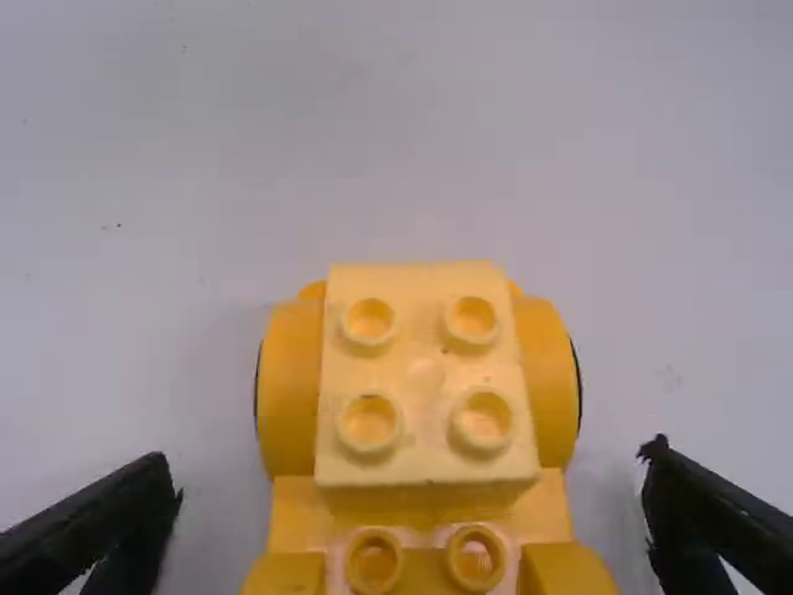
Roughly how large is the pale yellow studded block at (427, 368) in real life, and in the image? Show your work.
Physical size ≈ 4.1 cm
Edge pixels: (427, 264), (427, 507)
Size in the image = 507 − 264 = 243 px
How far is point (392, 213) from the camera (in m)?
0.145
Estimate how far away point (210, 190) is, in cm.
14.8
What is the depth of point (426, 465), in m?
0.070
